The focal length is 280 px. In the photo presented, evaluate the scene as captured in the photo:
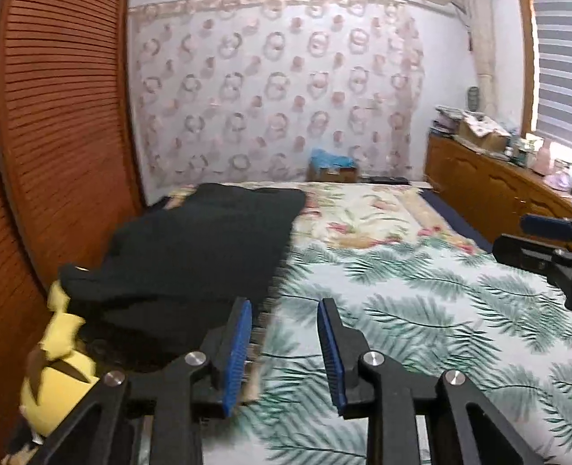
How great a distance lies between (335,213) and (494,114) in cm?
168.6

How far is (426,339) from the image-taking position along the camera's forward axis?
0.267m

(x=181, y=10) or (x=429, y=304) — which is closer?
(x=429, y=304)

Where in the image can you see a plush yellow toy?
[58,381]

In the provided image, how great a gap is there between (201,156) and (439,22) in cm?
230.1

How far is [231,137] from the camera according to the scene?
1.941 metres

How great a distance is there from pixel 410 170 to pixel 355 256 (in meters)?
1.654

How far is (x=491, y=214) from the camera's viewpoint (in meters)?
1.379

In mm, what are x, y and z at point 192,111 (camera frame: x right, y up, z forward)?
(-687, 894, 1819)

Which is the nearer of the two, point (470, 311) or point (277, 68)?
point (470, 311)

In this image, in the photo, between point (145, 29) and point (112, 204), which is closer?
point (112, 204)

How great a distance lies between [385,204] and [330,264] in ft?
3.180

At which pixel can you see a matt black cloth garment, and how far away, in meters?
(197, 251), 0.219 meters

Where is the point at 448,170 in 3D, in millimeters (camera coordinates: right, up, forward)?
(1252, 477, 1823)

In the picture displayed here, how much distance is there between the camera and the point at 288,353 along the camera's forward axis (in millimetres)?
265

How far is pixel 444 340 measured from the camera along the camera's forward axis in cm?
26.1

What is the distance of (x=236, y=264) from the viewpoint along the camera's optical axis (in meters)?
0.221

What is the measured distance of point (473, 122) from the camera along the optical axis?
1.467m

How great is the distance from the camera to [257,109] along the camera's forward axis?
1.866m
